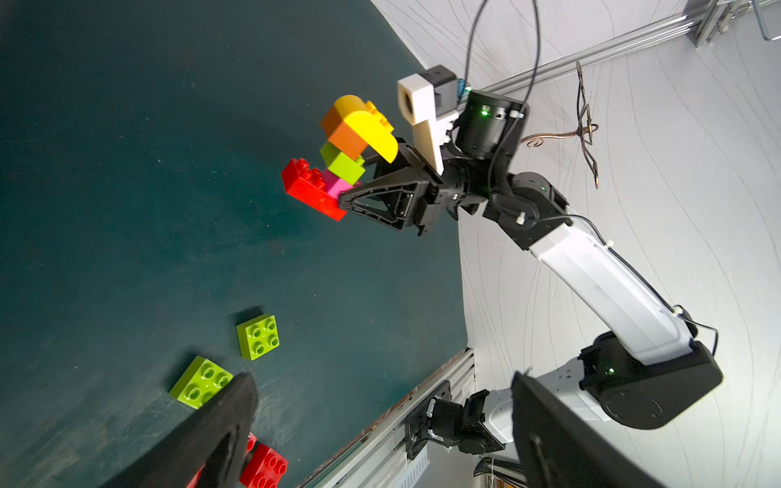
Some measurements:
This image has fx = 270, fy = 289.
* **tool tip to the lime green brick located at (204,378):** 0.21 metres
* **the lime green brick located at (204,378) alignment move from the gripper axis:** left by 0.15 metres / down by 0.11 metres
